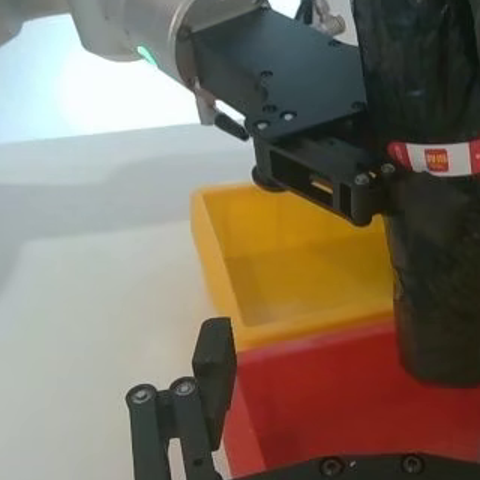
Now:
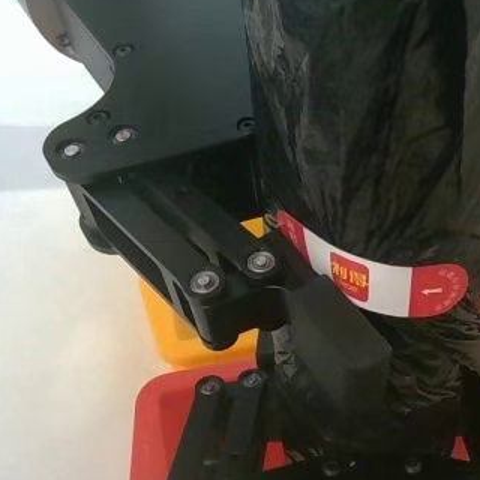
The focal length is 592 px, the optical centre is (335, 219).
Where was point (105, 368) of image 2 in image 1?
[177, 368]
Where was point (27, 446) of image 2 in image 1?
[120, 431]
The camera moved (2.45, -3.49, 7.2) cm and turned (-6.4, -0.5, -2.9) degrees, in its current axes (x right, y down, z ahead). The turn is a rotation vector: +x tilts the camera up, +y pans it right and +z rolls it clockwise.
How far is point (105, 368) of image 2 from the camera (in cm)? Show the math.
Same point in image 1: (177, 368)
Lens distortion: small
Corrected for the turn = (177, 368) rotated by (6.4, 0.5, 2.9) degrees = (180, 291)
Shift in y = 291 - 368 = -77 px
Pixels from centre = 291 - 219 = 72 px
Depth = (focal length * move down - pixels from centre * move ahead) / shift = (592 * (-3.49) - 72 * 7.2) / (-77) = (-2066.08 - 518.4) / (-77) = -2584.48 / (-77) = 33.6 cm
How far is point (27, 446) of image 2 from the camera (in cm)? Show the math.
Same point in image 1: (120, 431)
Lens distortion: small
Corrected for the turn = (120, 431) rotated by (6.4, 0.5, 2.9) degrees = (124, 348)
Shift in y = 348 - 446 = -98 px
Pixels from centre = 348 - 219 = 129 px
Depth = (focal length * move down - pixels from centre * move ahead) / shift = (592 * (-3.49) - 129 * 7.2) / (-98) = (-2066.08 - 928.8) / (-98) = -2994.88 / (-98) = 30.6 cm
